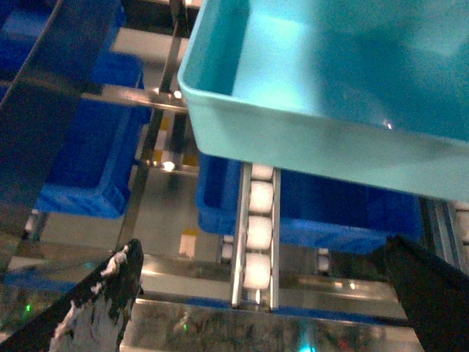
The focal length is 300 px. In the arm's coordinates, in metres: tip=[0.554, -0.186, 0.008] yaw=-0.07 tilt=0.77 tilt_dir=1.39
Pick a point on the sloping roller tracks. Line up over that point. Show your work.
Sloping roller tracks: pixel (258, 246)
Where the gripper would land: (231, 249)
Gap right in the image ≈ 0.024 m
Gap up in the image ≈ 0.002 m
Image right, in the arm's axes = (cos(yaw), sin(yaw)) = (cos(-0.07), sin(-0.07)) = (0.998, -0.070)
Image up, in the arm's axes = (-sin(yaw), cos(yaw)) = (0.070, 0.998)
Move = gap right × image right + gap up × image up = 0.024 × (0.998, -0.070) + 0.002 × (0.070, 0.998) = (0.024, 0.000) m
Goal = tip + move = (0.554, -0.186) + (0.024, 0.000) = (0.578, -0.186) m
Distance to move = √(0.024² + 0.000²) = 0.024 m
Already lined up (within 0.02 m)? 0.024 ≥ 0.02, so no
